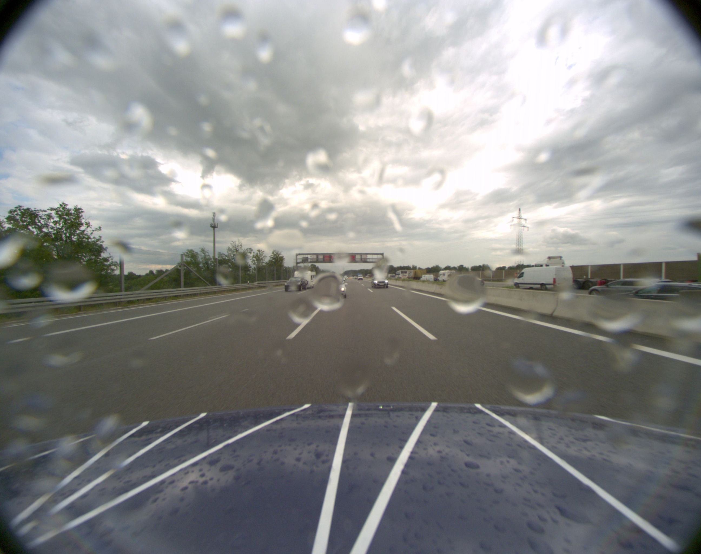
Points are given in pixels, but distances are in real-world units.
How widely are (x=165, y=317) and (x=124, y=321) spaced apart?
4.61 ft

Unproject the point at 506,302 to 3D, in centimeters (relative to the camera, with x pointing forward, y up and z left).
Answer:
(1091, -102, -685)

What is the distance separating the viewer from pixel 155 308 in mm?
15320

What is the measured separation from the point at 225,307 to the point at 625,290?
25.2 meters

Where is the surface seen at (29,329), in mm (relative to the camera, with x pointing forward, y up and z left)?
(9301, -1888, 12164)

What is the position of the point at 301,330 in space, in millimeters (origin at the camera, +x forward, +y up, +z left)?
(7756, -1586, 1578)

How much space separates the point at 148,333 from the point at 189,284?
42.8 metres

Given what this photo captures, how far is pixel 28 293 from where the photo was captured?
21.9 m

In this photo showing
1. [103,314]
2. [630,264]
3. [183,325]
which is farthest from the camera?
[630,264]

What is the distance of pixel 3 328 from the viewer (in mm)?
9747

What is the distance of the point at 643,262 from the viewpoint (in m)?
29.8

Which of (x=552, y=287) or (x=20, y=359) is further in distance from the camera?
(x=552, y=287)

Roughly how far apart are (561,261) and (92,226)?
59.0m

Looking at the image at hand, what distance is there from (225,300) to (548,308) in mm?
19429

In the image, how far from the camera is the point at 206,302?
725 inches

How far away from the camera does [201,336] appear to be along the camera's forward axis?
7.32 metres

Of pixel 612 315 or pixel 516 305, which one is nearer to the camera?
pixel 612 315

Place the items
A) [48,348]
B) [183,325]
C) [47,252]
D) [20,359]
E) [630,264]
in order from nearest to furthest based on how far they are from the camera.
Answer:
[20,359] → [48,348] → [183,325] → [47,252] → [630,264]

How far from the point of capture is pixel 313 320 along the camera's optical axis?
9.52 metres

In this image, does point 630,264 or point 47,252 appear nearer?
point 47,252

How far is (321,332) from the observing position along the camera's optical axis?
291 inches

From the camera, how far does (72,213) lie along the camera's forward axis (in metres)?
28.4

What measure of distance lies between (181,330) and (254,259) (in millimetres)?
76420
